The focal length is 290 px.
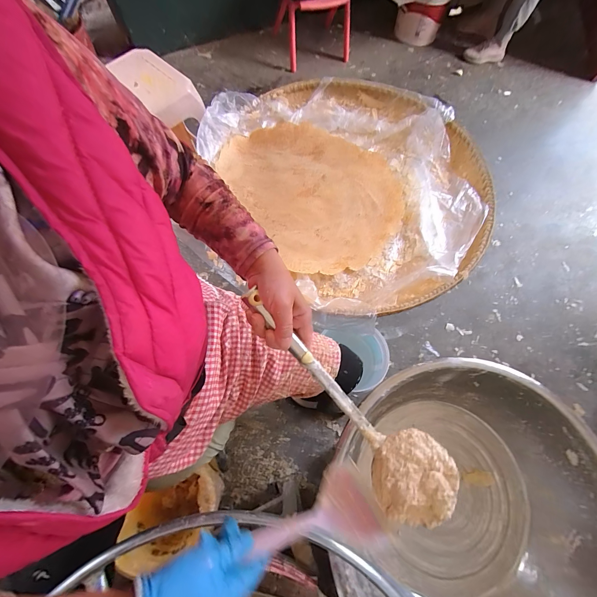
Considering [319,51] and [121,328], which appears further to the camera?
[319,51]

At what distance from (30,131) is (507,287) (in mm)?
1417

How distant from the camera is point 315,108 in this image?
3.111ft

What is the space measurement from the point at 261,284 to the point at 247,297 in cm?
2.3

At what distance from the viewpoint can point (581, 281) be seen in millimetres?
1172

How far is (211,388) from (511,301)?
1228mm

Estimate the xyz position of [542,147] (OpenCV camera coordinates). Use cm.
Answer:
(116.0, -71.6, 135.7)

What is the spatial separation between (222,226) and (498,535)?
3.150 ft

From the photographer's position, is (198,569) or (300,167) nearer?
(198,569)

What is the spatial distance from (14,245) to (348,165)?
88.1cm

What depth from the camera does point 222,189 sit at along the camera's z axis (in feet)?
1.249

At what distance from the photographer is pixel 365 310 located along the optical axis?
670mm

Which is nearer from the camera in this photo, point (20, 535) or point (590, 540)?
point (20, 535)

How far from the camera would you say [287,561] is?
0.561 m

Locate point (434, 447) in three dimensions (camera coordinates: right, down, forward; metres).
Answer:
(0.188, 0.207, 0.395)

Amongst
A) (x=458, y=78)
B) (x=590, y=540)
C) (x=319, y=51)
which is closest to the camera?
(x=590, y=540)

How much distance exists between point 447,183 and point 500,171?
74.5 cm

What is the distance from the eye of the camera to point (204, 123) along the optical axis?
757mm

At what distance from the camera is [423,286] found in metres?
0.732

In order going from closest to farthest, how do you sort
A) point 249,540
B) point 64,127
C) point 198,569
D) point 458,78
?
point 64,127, point 198,569, point 249,540, point 458,78

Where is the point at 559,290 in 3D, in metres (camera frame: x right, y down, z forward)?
(1.061, -0.031, 1.162)

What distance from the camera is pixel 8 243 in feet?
0.462

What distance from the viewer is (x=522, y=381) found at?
644 mm
